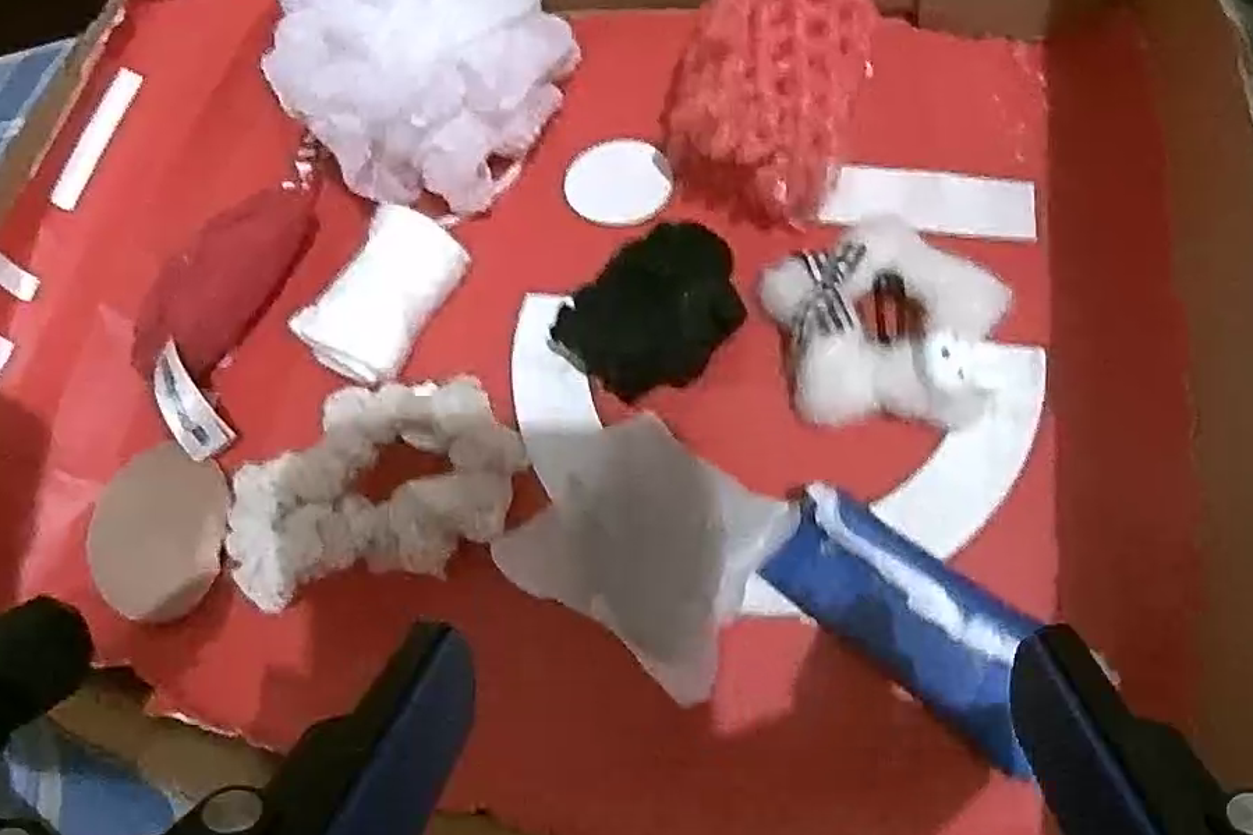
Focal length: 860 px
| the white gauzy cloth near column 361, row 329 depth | 211 mm |
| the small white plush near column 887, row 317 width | 55 mm |
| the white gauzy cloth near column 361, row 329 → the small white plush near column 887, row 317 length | 135 mm |
